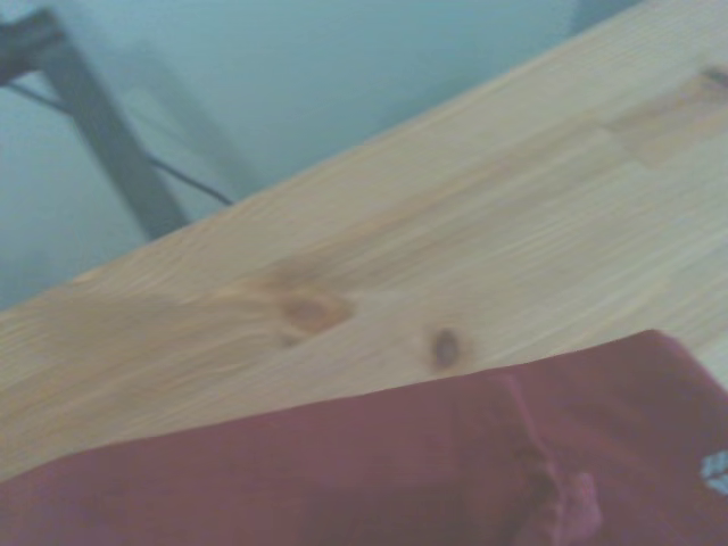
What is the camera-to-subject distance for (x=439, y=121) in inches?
13.02

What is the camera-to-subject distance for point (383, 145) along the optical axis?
0.329 m

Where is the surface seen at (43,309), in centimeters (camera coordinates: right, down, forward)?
(-14.1, 1.5, 31.3)

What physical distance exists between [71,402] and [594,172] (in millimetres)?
239

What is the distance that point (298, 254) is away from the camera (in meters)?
0.306

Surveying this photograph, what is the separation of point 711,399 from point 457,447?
90mm

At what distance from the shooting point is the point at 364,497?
248 mm

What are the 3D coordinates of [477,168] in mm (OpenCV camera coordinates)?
(52, -48, 313)

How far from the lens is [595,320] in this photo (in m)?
0.270

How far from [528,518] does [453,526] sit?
2.5 centimetres

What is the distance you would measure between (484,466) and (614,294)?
0.086 metres

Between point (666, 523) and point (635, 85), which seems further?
point (635, 85)

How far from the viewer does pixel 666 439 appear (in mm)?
243

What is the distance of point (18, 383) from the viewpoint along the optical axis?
295mm

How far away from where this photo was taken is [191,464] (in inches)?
10.38

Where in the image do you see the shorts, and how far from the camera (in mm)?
[398, 478], 249 mm
